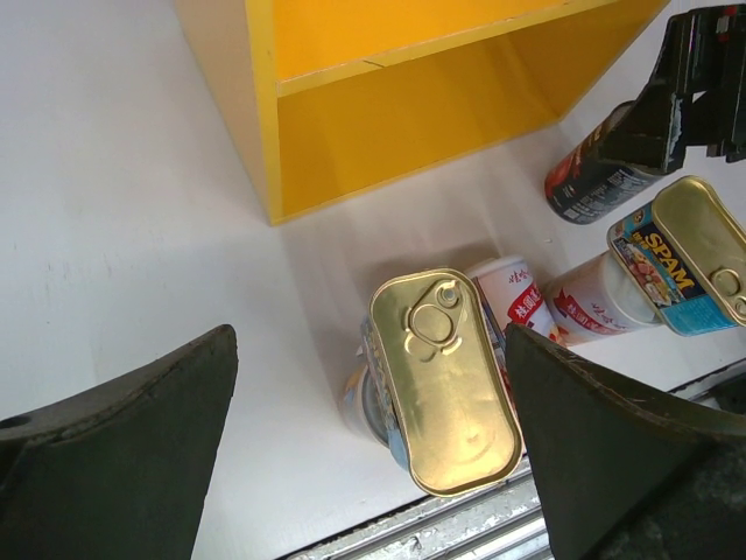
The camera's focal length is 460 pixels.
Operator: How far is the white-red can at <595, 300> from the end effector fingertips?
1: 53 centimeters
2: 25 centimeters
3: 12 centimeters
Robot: 2
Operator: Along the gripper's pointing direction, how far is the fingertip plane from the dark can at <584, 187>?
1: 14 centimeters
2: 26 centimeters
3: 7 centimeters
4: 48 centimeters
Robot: 2
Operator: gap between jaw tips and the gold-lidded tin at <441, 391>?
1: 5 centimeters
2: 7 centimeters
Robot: 2
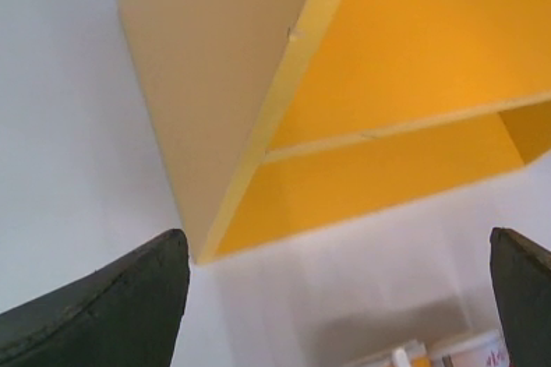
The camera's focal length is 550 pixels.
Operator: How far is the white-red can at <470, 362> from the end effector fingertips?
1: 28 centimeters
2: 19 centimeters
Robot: 1
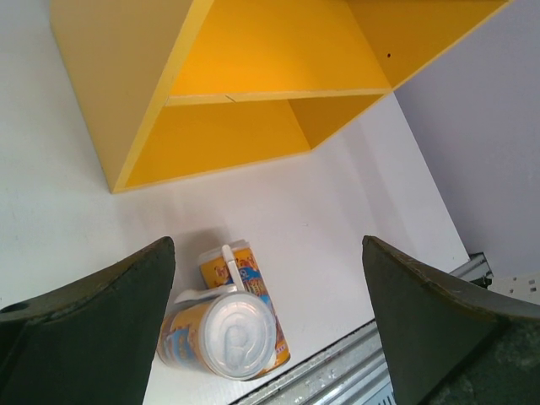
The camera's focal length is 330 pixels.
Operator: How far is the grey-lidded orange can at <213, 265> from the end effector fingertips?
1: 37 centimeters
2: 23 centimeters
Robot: 2
